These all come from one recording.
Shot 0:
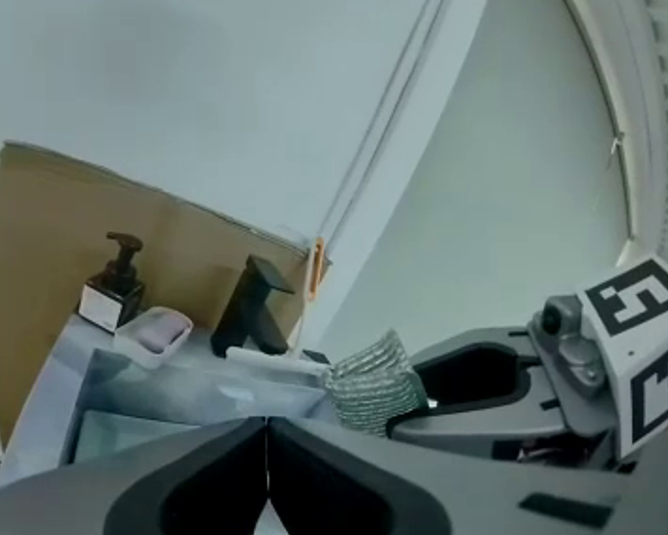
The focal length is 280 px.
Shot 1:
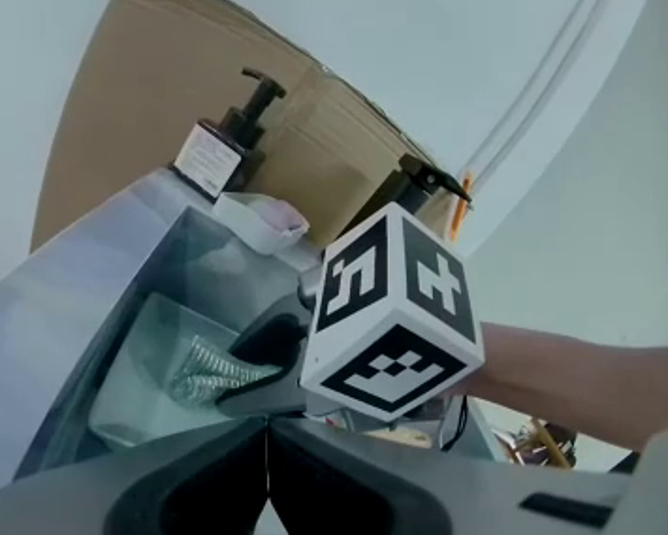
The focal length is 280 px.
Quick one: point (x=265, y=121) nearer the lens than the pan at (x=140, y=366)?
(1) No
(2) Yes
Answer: (1)
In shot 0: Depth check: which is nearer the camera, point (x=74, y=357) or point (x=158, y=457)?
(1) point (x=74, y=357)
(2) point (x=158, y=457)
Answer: (2)
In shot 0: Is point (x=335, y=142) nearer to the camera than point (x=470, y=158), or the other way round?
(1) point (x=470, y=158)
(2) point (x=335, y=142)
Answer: (2)
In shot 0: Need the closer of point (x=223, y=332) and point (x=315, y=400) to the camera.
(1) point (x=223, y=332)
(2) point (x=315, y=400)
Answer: (1)
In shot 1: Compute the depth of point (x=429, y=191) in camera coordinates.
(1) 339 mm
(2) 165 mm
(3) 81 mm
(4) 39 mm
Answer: (1)
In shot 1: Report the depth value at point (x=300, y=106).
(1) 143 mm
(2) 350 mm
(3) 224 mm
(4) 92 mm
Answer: (2)
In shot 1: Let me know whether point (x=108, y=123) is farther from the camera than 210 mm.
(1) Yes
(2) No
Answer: (1)
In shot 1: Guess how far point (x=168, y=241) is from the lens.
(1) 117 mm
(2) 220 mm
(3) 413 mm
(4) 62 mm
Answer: (2)
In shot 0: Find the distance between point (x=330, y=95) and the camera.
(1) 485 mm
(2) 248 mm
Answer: (1)
